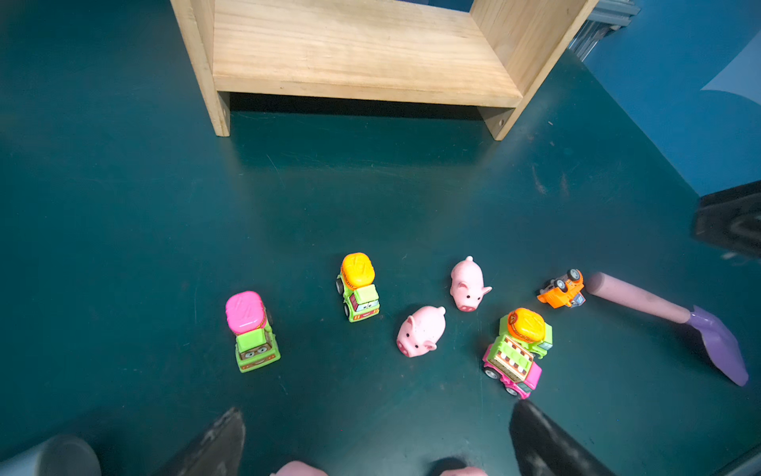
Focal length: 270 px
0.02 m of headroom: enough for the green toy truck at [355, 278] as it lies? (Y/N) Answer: N.
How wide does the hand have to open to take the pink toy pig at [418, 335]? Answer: 0.033 m.
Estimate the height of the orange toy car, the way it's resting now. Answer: 0.027 m.
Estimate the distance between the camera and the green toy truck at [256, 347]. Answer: 0.193 m.
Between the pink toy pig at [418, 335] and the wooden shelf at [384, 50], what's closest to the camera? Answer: The pink toy pig.
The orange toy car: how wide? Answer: 0.044 m.
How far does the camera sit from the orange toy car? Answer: 0.286 m.
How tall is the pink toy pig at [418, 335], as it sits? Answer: 0.026 m.
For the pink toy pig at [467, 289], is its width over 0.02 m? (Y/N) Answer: Y.
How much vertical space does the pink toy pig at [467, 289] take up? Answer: 0.027 m.
